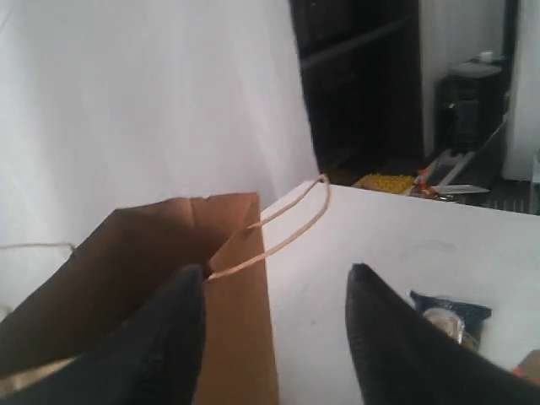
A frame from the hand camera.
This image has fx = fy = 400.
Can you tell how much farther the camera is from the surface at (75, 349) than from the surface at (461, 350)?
27.5 cm

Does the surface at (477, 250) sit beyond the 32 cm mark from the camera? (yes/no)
yes

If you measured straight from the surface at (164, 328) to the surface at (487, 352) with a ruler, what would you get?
45.2 cm

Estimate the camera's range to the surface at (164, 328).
8.4 cm

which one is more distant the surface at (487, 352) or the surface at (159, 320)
the surface at (487, 352)

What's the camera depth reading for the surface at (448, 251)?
59.7 cm

